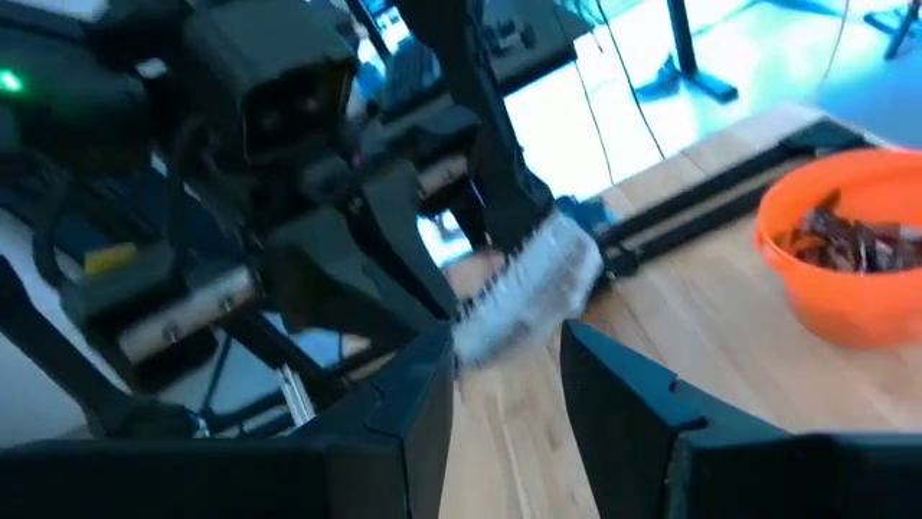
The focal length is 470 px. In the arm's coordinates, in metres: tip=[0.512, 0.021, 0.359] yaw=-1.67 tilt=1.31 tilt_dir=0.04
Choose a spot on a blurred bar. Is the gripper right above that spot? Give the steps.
Blurred bar: pixel (532, 289)
Going straight down, the gripper lands: below the picture
Gap right in the picture ~ -0.001 m
Gap up in the picture ~ 0.045 m
Picture right, in the arm's axes = (cos(yaw), sin(yaw)) = (cos(-1.67), sin(-1.67)) = (-0.099, -0.995)
Picture up, in the arm's axes = (-sin(yaw), cos(yaw)) = (0.995, -0.099)
Move = gap right * picture right + gap up * picture up = -0.001 * (-0.099, -0.995) + 0.045 * (0.995, -0.099) = (0.045, -0.003) m
Target = tip + move = (0.512, 0.021) + (0.045, -0.003) = (0.557, 0.018) m
Length of the move = sqrt(0.045**2 + (-0.003)**2) = 0.045 m
Lined up (within 0.02 m)? 0.045 >= 0.02, so no
